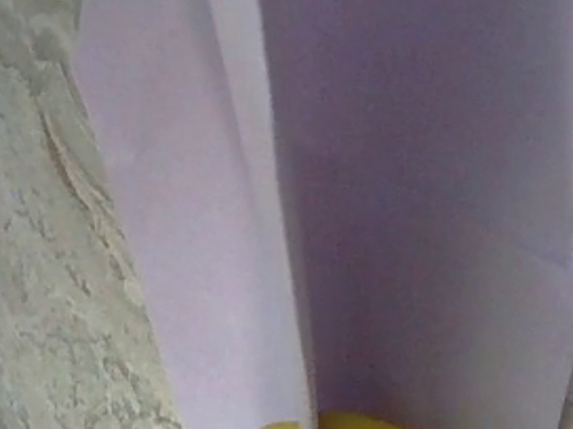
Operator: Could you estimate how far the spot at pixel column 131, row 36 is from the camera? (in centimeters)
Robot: 13
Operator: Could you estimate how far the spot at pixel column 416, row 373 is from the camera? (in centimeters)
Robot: 9
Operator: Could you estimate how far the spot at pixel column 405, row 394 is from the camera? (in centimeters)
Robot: 9
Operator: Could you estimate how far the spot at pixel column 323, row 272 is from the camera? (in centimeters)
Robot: 10
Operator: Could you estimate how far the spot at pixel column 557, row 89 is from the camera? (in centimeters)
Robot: 8
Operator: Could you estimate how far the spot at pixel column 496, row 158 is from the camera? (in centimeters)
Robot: 8
